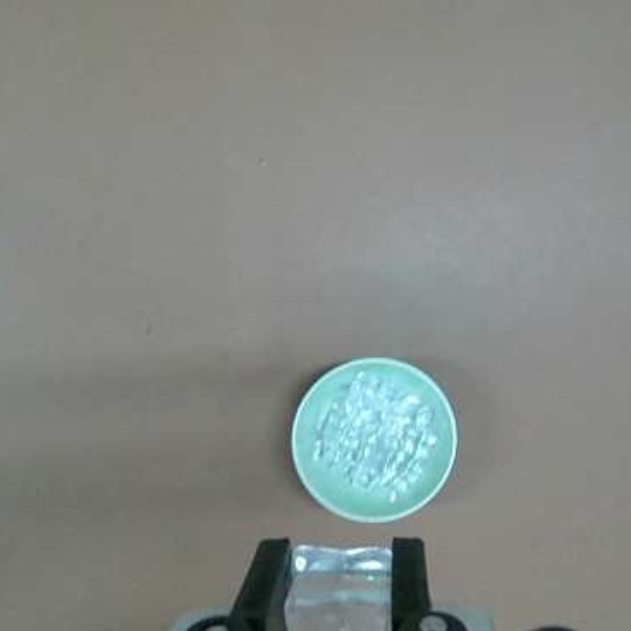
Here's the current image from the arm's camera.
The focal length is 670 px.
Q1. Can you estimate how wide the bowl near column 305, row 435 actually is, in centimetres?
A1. 13.7 centimetres

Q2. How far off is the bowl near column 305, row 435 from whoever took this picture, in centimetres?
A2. 55.9 centimetres

